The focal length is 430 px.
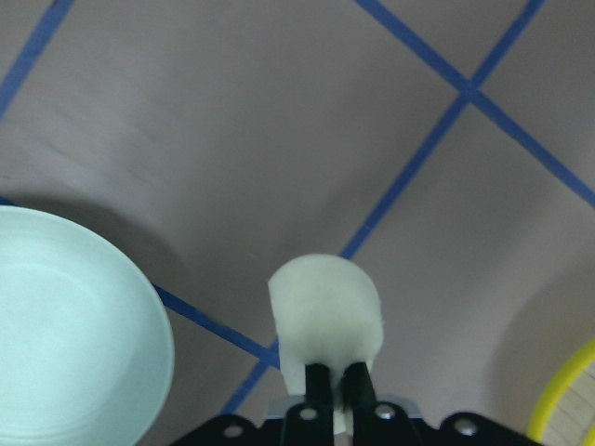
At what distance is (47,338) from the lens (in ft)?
0.958

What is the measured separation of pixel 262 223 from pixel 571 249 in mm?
244

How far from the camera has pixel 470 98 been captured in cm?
30.0

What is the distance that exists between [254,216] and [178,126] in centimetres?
7.7

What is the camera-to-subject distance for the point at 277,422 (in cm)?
11.6

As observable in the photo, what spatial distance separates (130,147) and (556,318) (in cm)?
35.1

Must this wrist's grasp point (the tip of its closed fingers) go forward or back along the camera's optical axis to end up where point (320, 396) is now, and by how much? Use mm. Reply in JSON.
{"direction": "back", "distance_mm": 35}

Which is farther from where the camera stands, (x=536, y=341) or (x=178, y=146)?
(x=536, y=341)

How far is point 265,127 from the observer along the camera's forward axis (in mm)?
285

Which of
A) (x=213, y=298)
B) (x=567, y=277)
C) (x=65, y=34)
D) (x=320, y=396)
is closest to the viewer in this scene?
(x=320, y=396)

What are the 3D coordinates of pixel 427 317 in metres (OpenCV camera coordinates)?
(0.098, 0.074, 0.334)

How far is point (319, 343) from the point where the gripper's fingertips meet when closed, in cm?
2.1

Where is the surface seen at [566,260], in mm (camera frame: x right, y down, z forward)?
(210, 31, 340)

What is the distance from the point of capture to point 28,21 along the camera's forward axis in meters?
0.252

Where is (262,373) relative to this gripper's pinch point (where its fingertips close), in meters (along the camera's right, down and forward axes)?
(-0.041, 0.056, 0.164)

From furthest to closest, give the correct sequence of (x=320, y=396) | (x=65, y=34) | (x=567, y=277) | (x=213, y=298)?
1. (x=567, y=277)
2. (x=213, y=298)
3. (x=65, y=34)
4. (x=320, y=396)

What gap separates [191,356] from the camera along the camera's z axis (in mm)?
314

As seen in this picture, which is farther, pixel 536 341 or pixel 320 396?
pixel 536 341

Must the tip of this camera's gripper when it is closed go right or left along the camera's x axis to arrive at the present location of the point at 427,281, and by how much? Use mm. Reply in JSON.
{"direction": "right", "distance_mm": 84}

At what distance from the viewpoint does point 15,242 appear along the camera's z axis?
0.269 meters

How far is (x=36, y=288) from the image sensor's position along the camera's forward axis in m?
0.283

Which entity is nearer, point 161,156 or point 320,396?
point 320,396

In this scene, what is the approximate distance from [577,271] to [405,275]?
145 millimetres

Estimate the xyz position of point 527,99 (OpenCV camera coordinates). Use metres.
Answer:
(0.161, -0.087, 0.305)

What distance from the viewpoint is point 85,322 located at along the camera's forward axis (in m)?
0.293

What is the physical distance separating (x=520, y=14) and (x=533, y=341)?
25.1cm
